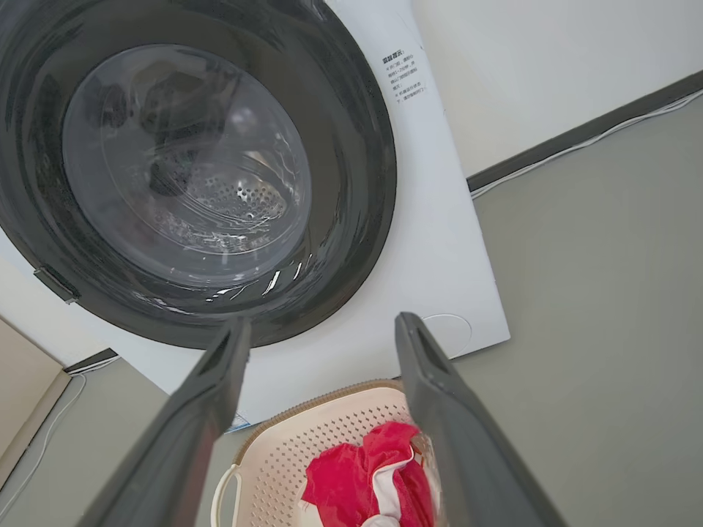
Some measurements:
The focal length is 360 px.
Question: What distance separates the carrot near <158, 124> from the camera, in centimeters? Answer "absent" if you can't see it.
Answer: absent

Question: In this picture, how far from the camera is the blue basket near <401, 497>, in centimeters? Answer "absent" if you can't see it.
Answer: absent

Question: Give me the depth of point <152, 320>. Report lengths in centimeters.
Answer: Approx. 52.2 cm.

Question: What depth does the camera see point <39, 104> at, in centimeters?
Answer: Approx. 37.3 cm.

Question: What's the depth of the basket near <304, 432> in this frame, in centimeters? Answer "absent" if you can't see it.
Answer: Approx. 53.4 cm.

